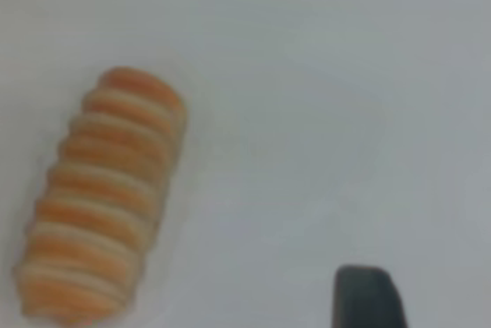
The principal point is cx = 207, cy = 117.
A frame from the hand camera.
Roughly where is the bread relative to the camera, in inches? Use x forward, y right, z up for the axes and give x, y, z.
[16.7, -2.2, -1.9]

